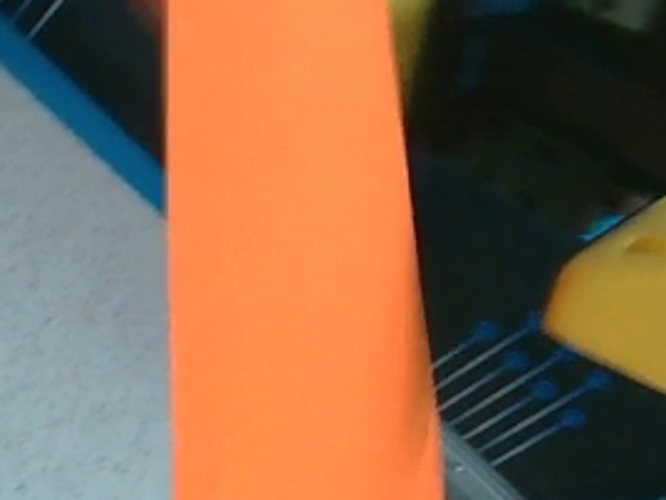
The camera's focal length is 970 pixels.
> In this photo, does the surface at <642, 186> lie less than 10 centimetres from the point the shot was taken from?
no
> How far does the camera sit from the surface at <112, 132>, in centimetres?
76.5 centimetres
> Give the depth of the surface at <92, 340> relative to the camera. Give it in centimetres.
58.2 centimetres
